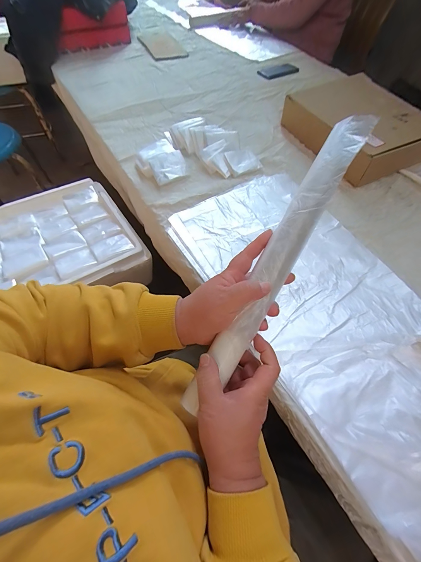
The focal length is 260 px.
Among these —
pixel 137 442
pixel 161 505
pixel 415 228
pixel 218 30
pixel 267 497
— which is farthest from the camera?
pixel 218 30

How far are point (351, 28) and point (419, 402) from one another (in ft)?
5.615

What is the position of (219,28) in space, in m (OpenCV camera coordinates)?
(0.038, -1.039, 1.084)

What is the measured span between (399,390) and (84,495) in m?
0.425

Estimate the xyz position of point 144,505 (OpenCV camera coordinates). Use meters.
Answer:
(-0.048, 0.161, 0.188)

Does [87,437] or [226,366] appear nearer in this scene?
[87,437]

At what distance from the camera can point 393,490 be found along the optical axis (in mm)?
328

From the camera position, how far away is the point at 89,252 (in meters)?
0.607

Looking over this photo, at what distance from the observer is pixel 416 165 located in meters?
0.652

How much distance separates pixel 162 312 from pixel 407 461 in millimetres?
359

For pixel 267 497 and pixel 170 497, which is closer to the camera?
pixel 170 497

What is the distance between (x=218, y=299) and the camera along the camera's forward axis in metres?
0.296

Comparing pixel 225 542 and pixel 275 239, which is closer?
pixel 225 542

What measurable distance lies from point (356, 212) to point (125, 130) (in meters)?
0.631

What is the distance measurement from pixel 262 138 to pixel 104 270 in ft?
1.765

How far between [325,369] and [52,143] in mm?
1840

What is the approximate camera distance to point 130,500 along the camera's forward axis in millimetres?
185

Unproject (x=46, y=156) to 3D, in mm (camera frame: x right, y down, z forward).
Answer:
(-982, -745, 1573)

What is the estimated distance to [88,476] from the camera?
0.605 ft

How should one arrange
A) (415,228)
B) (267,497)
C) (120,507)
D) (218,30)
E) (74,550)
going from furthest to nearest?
(218,30) → (415,228) → (267,497) → (120,507) → (74,550)

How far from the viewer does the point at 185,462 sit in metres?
0.266

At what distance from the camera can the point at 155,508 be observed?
0.634 ft

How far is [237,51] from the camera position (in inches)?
39.90
